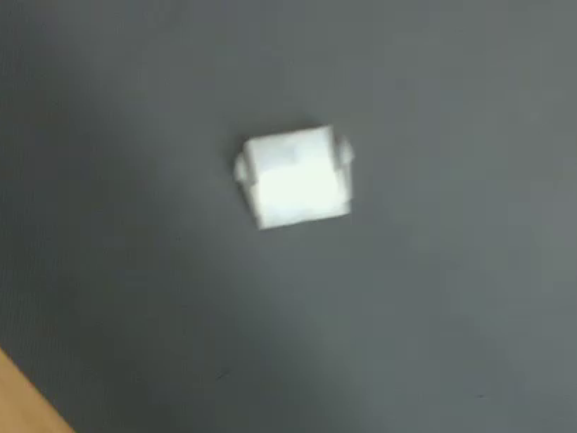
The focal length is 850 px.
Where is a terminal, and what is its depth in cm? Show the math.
Pixel: (296, 175)
Endpoints: (239, 186), (351, 167)
Size in pixels = √((351 − 239)² + (186 − 167)²) = 114 px
True size ≈ 3.4 cm
Depth = focal length × true size / size in pixels = 850 × 3.4 / 114 = 25.4 cm
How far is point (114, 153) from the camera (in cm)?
25.6
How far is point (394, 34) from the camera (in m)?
0.253
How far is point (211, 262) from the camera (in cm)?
26.5
